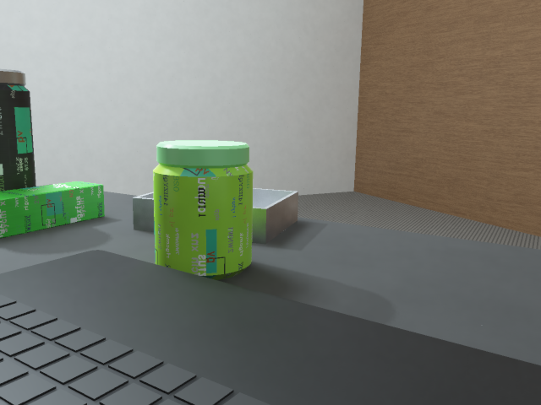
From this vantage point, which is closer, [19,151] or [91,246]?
[91,246]

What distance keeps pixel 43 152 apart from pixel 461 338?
363.2cm

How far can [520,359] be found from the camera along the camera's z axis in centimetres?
24.9

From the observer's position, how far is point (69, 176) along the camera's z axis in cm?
357.2

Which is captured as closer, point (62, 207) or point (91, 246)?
point (91, 246)

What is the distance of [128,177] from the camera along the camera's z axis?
12.373ft

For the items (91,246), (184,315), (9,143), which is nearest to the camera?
(184,315)

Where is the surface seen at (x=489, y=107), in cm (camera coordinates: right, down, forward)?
(149.5, -65.1, 342.0)

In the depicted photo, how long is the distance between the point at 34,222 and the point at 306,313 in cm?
32.6

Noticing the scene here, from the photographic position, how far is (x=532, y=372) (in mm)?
212

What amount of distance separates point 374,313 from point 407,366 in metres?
0.086

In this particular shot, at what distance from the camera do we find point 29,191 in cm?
48.9

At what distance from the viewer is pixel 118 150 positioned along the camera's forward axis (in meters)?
3.702

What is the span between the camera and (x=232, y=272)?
1.158ft

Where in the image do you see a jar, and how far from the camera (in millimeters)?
[203, 207], 336 millimeters

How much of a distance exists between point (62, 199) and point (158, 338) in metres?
0.316

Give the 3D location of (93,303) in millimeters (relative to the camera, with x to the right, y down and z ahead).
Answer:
(-98, 56, 277)

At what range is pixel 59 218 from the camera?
1.648 feet
